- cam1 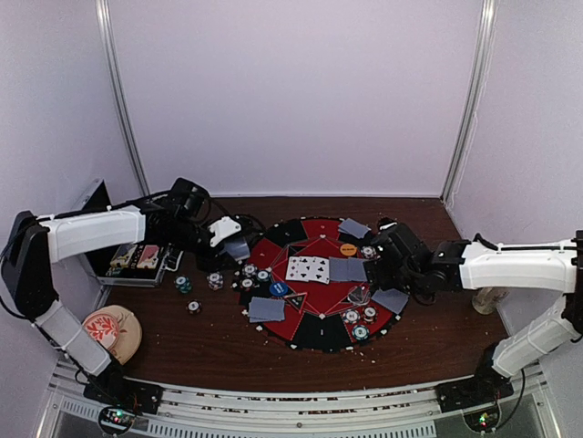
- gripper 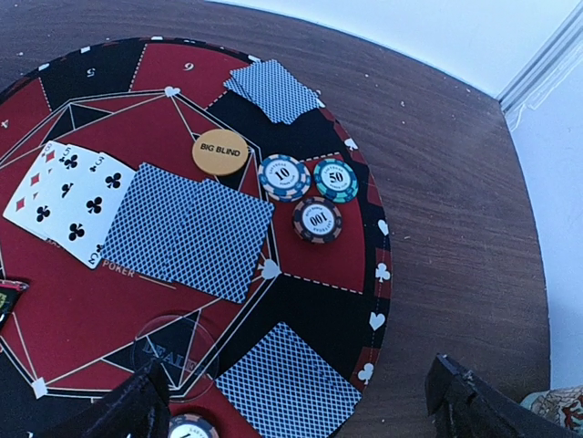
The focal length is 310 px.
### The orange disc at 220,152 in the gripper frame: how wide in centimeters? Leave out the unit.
4.9

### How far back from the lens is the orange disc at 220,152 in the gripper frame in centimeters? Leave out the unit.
25.7

